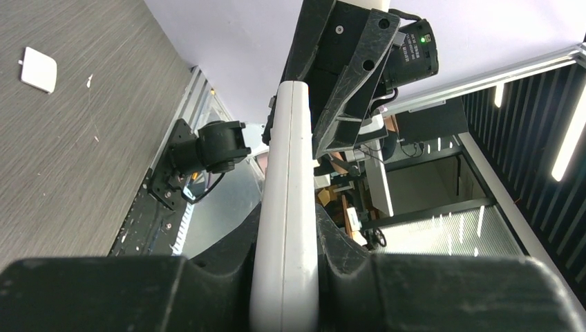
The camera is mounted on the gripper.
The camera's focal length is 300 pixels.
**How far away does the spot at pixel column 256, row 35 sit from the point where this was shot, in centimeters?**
71.2 centimeters.

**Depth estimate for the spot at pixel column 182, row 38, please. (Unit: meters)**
0.708 meters.

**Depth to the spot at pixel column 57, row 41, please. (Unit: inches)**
15.9 inches.

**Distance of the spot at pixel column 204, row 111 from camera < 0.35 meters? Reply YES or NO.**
NO.

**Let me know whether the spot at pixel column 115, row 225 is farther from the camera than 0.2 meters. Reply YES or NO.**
YES.

